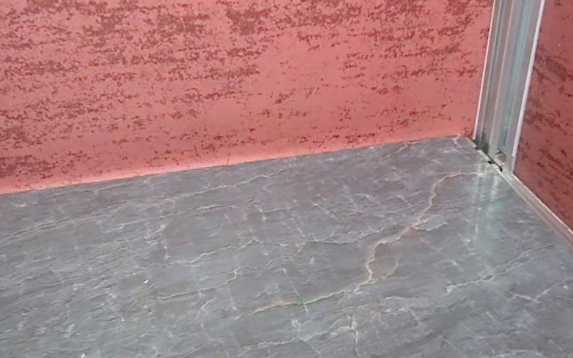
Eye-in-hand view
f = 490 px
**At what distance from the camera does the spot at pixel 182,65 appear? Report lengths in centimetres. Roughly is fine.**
It's roughly 45 cm from the lens.

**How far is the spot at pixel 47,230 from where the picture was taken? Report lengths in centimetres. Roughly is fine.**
The spot at pixel 47,230 sits about 39 cm away.

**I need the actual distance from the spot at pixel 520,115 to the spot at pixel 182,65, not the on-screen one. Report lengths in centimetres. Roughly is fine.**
About 33 cm.

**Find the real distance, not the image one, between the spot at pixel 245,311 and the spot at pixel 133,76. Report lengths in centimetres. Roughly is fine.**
Around 24 cm.

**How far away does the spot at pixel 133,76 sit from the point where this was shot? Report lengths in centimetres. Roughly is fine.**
45 cm.

